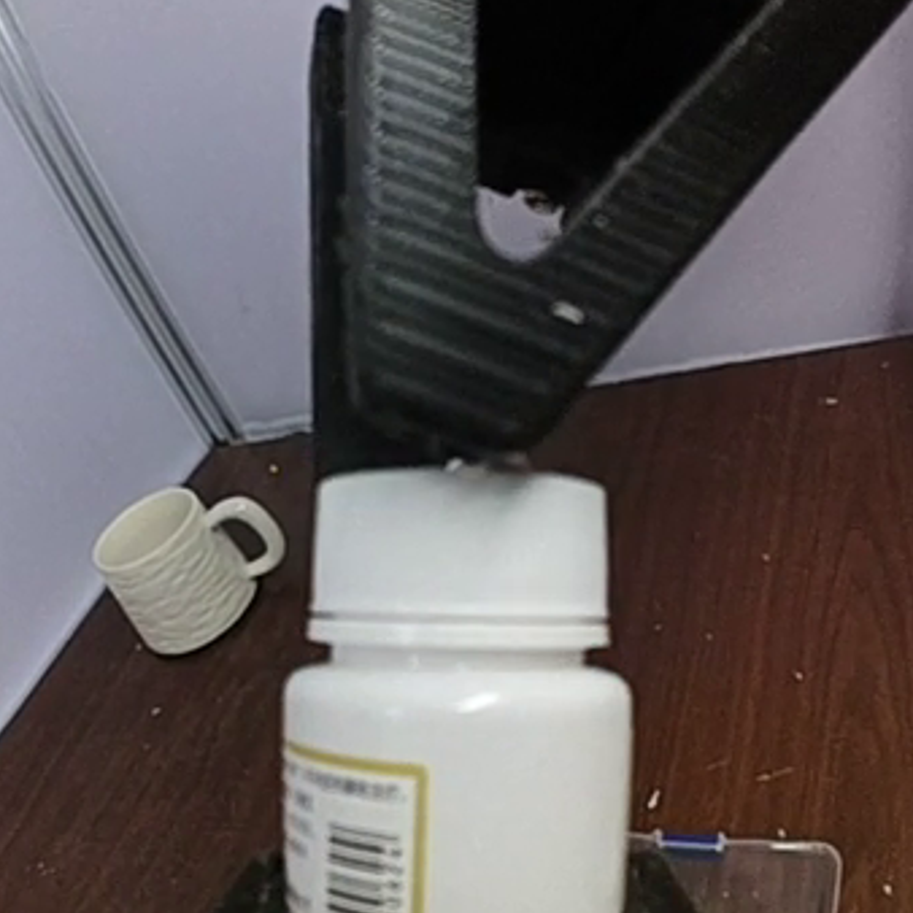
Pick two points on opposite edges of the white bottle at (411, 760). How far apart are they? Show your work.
Physical span ≈ 3.0 cm
Edges: (287, 760), (628, 760)
Span in the image = 628 - 287 = 341 px
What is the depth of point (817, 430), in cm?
55.3
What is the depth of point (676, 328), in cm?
71.6
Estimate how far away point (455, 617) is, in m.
0.073
